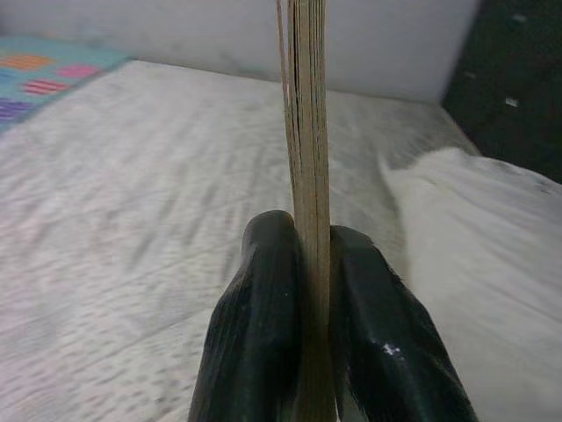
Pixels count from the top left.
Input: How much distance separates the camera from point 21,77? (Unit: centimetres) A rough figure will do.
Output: Point 21,77 sits about 109 cm away.
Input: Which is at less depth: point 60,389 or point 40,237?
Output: Should be point 60,389.
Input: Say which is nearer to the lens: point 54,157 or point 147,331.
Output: Pretty sure it's point 147,331.
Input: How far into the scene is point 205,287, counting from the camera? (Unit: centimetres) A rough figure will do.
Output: 55 cm.
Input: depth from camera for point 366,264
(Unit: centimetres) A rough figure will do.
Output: 7 cm from the camera.
